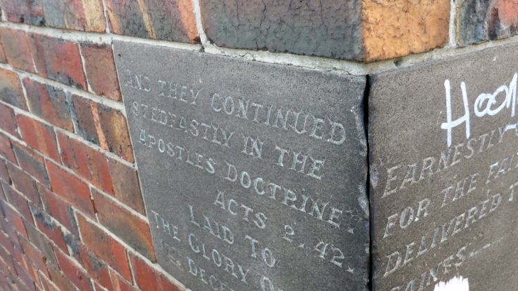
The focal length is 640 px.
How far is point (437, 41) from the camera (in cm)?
55.7
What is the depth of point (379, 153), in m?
0.53
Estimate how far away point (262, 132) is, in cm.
59.6
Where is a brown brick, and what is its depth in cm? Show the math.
Position in the image: (343, 3)
Edges: (201, 6), (449, 6)
Size in the image = 449 - 201 = 248 px
True size ≈ 20.4 cm
Distance = focal length · true size / size in the image = 640 · 20.4 / 248 = 52.6 cm
